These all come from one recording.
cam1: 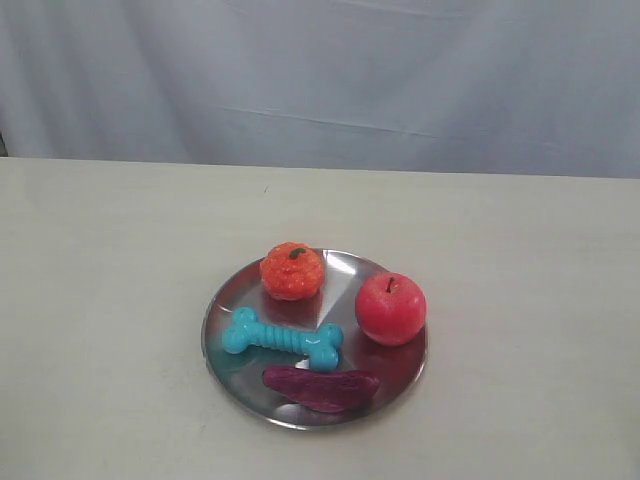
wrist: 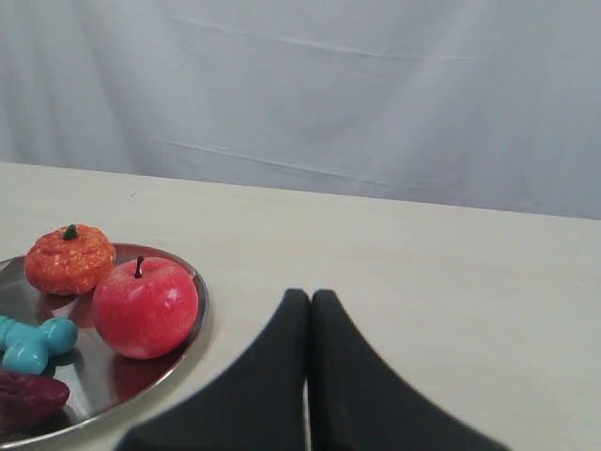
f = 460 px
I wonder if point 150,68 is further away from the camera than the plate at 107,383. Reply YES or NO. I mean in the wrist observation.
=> YES
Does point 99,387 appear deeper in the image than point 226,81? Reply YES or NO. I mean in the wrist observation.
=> NO
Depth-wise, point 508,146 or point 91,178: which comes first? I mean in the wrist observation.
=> Point 91,178 is closer to the camera.
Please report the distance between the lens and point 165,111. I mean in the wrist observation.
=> Close to 115.9 cm.
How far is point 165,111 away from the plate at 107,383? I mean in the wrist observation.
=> 89.9 cm
